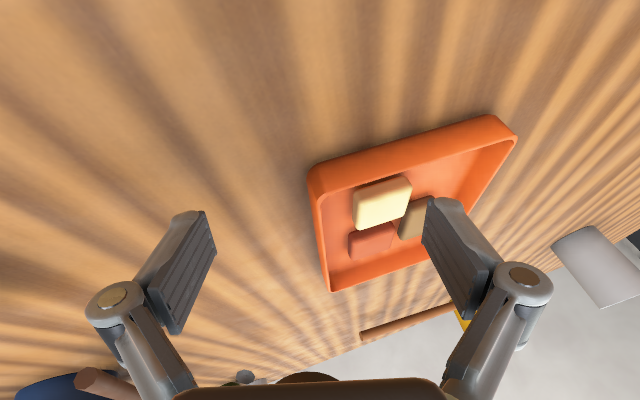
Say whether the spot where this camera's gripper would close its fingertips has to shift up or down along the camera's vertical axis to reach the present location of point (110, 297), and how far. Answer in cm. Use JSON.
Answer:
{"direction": "down", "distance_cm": 1.7}

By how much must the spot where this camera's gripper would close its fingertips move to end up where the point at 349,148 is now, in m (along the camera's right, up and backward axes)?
(0.019, 0.042, -0.041)

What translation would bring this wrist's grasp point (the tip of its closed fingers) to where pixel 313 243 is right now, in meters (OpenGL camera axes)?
(-0.004, -0.026, -0.125)

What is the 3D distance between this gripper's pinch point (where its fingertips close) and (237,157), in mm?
56

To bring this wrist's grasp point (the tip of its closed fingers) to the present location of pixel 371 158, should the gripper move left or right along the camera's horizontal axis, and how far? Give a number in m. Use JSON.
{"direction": "right", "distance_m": 0.031}

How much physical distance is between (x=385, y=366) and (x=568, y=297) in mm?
1407

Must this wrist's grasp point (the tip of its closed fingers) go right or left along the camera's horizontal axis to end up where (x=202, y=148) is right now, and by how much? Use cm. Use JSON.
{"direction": "left", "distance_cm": 5.5}

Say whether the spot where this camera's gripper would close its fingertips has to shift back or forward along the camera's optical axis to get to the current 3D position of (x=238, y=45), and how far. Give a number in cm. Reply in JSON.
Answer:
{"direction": "back", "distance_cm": 2.5}

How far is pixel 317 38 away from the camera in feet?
0.388

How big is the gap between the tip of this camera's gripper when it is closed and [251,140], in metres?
0.054

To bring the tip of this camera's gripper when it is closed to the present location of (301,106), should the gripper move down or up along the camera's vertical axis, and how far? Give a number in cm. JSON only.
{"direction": "up", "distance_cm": 5.6}

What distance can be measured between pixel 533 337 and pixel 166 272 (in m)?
2.654

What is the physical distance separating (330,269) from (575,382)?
2511 millimetres

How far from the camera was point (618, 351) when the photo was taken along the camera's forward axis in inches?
76.47

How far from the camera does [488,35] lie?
143mm

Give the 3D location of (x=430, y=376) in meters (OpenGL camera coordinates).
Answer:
(0.760, -1.214, -2.055)

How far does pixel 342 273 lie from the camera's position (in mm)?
318

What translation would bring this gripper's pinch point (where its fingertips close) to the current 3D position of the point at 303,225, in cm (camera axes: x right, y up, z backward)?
(-1.2, -0.8, -9.5)

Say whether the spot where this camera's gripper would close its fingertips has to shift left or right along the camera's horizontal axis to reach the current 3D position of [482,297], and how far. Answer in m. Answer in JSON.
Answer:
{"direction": "right", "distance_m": 0.057}

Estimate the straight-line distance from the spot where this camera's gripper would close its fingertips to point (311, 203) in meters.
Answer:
0.055
